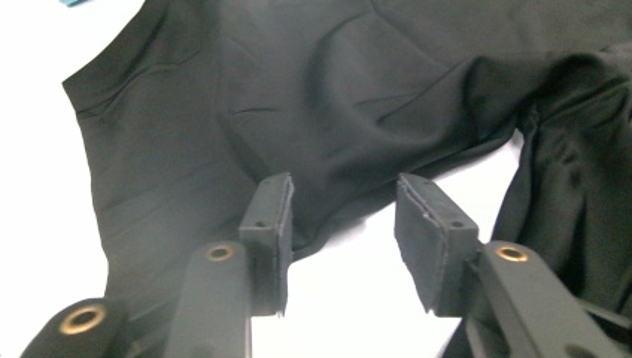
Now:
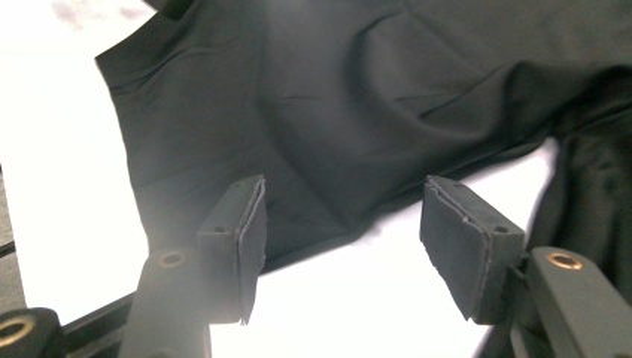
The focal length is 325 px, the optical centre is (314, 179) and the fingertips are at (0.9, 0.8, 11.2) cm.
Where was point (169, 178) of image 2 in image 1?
[131, 199]
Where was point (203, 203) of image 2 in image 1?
[165, 223]
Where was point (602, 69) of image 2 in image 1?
[559, 59]
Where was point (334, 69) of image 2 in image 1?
[295, 76]
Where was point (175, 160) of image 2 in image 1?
[137, 181]
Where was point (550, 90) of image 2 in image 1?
[510, 84]
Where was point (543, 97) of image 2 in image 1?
[503, 92]
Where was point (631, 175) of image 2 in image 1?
[595, 169]
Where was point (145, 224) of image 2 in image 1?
[106, 248]
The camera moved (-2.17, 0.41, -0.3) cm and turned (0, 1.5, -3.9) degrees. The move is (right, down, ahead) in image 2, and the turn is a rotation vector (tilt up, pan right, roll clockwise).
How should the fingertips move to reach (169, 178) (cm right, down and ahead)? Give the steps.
In image 1: (131, 199)
Lens distortion: small
Corrected for the turn = (131, 199) rotated by (0, -1.5, 3.9) degrees = (119, 186)
Shift in x = 119 - 169 = -50 px
Pixels from centre = 119 - 314 = -195 px
Depth = (focal length * move right - pixels from centre * move ahead) / shift = (325 * (-2.17) - (-195) * (-0.3)) / (-50) = (-705.25 - 58.5) / (-50) = -763.75 / (-50) = 15.3 cm
Right of the camera = (x - centre x) * depth / focal length = (169 - 314) * 15.3 / 325 = -6.8 cm
Down from the camera = (y - centre y) * depth / focal length = (178 - 179) * 15.3 / 325 = 0.0 cm
Offset = (right, down, depth) - fingertips = (-6.8, 0.0, 15.3) - (0.9, 0.8, 11.2) = (-7.7, -0.8, 4.1) cm
Between the fingers? no
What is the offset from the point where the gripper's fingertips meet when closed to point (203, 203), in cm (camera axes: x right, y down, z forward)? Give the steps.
In image 1: (165, 223)
Lens distortion: small
Corrected for the turn = (165, 223) rotated by (0, -1.5, 3.9) degrees = (152, 213)
Shift in x = 152 - 203 = -51 px
Pixels from centre = 152 - 314 = -162 px
Depth = (focal length * move right - pixels from centre * move ahead) / shift = (325 * (-2.17) - (-162) * (-0.3)) / (-51) = (-705.25 - 48.6) / (-51) = -753.85 / (-51) = 14.8 cm
Right of the camera = (x - centre x) * depth / focal length = (203 - 314) * 14.8 / 325 = -5.1 cm
Down from the camera = (y - centre y) * depth / focal length = (203 - 179) * 14.8 / 325 = 1.1 cm
Offset = (right, down, depth) - fingertips = (-5.1, 1.1, 14.8) - (0.9, 0.8, 11.2) = (-6.0, 0.3, 3.6) cm
Between the fingers? no
